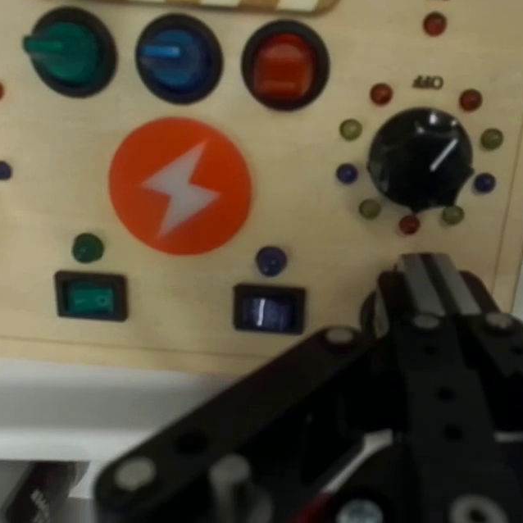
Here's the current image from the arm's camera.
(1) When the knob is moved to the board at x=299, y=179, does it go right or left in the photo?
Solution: left
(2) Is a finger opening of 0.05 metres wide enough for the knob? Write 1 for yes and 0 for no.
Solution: 1
